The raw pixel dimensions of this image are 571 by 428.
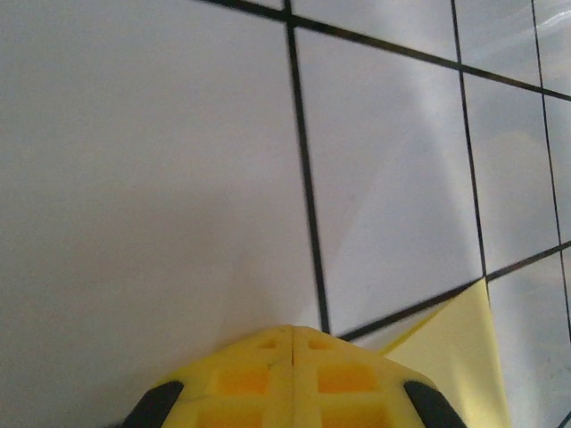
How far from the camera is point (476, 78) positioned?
173mm

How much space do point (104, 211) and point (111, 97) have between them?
25 millimetres

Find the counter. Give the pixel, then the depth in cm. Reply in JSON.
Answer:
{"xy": [134, 179], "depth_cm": 7.8}

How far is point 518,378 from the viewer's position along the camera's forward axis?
0.178 metres

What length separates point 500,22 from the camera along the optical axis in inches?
7.56

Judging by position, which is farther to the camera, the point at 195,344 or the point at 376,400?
the point at 195,344

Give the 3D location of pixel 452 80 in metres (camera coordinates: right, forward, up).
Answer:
(0.077, 0.159, 0.061)

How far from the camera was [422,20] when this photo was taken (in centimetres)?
14.8

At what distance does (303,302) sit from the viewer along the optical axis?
0.337ft

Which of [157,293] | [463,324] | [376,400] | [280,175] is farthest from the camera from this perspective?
[463,324]

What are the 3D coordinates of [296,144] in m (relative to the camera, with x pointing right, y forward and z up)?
(0.004, 0.105, 0.021)

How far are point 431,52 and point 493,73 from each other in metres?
0.057

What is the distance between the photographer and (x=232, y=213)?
9.1cm

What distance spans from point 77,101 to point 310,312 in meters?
0.079

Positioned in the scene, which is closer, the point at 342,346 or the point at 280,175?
the point at 342,346

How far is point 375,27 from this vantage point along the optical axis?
0.130m

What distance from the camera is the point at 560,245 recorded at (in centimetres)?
22.2

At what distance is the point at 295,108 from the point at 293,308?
59 millimetres
